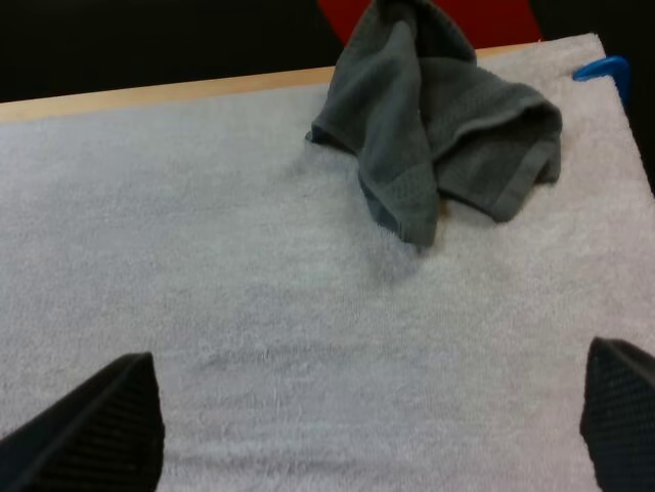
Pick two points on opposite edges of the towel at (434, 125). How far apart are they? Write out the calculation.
True size ≈ 17.4 cm
Edges: (367, 205), (483, 68)
Size in the image = sqrt((483 - 367)^2 + (205 - 68)^2) = 180 px
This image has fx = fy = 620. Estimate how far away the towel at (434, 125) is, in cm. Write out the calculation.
Depth = focal length * true size / size in the image = 620 * 17.4 / 180 = 59.9 cm
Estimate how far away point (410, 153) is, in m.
0.526
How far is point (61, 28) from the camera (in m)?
0.990
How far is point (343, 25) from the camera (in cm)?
91.7
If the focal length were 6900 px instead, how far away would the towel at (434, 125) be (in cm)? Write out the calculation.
Depth = focal length * true size / size in the image = 6900 * 17.4 / 180 = 667.0 cm
